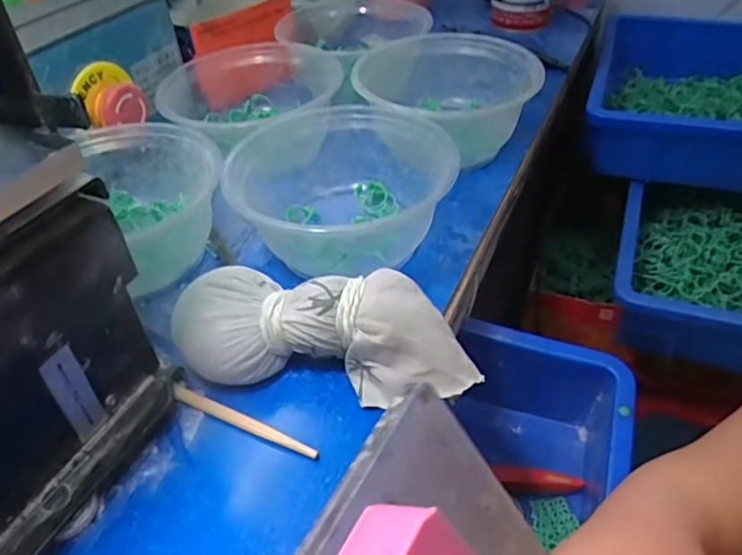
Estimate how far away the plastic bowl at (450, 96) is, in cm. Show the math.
Edge pixels: (364, 54), (500, 149)
Physical size ~ 12.6 cm
Apparent size = sqrt((500 - 364)**2 + (149 - 54)**2) = 166 px
Focal length ~ 590 px
Depth = focal length * physical size / apparent size = 590 * 12.6 / 166 = 44.8 cm
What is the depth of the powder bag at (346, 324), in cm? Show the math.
Edge pixels: (172, 337), (458, 341)
Physical size ~ 14.2 cm
Apparent size = sqrt((458 - 172)**2 + (341 - 337)**2) = 286 px
Depth = focal length * physical size / apparent size = 590 * 14.2 / 286 = 29.3 cm
